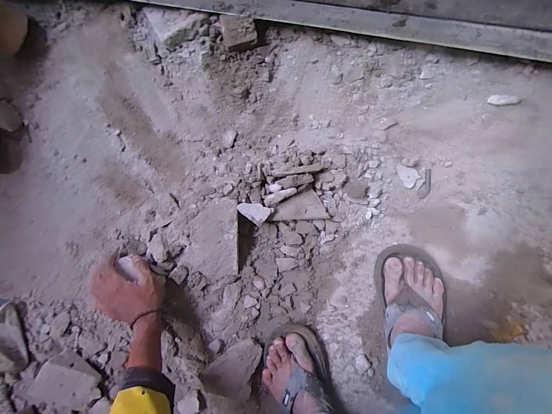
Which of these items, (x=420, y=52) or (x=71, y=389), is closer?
(x=420, y=52)

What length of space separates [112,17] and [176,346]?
64.2cm

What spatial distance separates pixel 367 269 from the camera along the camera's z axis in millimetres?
499

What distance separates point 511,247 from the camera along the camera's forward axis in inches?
18.42

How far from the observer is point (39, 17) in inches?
21.04

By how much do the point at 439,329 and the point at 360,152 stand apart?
331mm

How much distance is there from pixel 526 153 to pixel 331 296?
0.427 metres

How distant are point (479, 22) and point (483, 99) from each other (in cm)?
13.0

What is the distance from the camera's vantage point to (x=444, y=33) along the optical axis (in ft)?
1.363

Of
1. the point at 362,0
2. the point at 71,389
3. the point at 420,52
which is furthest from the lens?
the point at 71,389

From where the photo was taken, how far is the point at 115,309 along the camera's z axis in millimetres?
458

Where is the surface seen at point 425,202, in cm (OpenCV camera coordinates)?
(27.2, -0.8, 48.2)

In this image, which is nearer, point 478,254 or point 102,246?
point 478,254

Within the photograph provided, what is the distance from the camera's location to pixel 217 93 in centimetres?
49.7

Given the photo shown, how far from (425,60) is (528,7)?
135mm

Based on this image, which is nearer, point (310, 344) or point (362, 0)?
point (362, 0)

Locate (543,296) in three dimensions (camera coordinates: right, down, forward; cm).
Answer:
(47.4, 16.0, 46.1)

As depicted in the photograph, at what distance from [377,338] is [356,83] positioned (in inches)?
18.63

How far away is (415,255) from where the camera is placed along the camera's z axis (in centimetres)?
47.0

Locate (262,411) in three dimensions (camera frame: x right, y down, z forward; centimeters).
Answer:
(-2.7, 41.7, 52.9)

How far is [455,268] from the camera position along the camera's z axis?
47.9cm

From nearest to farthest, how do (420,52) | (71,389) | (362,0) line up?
1. (362,0)
2. (420,52)
3. (71,389)

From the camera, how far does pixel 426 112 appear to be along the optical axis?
477mm
